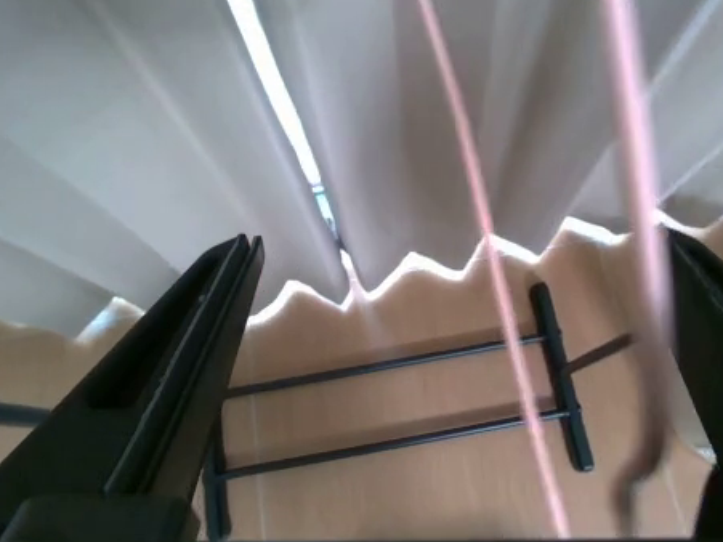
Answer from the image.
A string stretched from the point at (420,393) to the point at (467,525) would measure 27 centimeters.
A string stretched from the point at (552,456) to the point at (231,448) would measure 66 centimeters.
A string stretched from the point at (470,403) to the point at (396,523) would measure 28 centimeters.
